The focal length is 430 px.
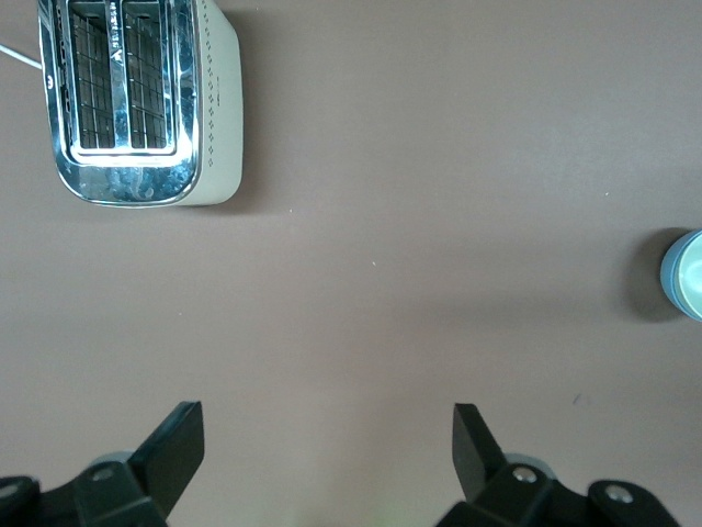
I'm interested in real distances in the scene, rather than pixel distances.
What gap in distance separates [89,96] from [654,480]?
926 millimetres

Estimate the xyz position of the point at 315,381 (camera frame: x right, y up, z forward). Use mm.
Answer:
(-59, -171, 643)

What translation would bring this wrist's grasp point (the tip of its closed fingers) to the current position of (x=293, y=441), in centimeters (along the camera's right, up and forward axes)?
(-8.5, -20.8, 49.5)

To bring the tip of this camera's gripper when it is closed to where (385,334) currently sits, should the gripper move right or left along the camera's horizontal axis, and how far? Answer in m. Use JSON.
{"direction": "right", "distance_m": 0.056}

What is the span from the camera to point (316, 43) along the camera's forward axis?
1.867 ft

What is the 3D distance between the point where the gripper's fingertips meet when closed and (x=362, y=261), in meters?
0.456

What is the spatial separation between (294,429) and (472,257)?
1.232ft

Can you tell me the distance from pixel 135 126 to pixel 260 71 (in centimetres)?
21.2

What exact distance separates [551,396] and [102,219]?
71.5cm

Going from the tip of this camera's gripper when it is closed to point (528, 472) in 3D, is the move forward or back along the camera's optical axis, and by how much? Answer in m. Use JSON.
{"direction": "back", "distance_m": 0.061}

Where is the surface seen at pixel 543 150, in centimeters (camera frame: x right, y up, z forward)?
(26.2, 16.2, 58.5)

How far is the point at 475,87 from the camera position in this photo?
57.4 centimetres

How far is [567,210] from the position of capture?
1.958ft

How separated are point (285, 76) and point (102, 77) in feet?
0.733

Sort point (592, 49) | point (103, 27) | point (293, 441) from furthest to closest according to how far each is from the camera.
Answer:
point (293, 441) → point (592, 49) → point (103, 27)

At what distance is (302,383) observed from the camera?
644 mm

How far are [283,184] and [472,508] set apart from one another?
0.553 m

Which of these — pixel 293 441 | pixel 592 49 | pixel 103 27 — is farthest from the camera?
pixel 293 441

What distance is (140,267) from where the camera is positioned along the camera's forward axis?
2.038ft

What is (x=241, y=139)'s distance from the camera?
0.567m

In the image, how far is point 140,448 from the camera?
4.66 inches

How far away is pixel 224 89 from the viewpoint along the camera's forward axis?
19.16 inches

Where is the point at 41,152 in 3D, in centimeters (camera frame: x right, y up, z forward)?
(-44.4, 16.5, 59.8)

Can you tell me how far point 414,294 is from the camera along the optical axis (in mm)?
620

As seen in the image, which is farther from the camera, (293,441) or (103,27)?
(293,441)

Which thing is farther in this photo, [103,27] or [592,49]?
[592,49]
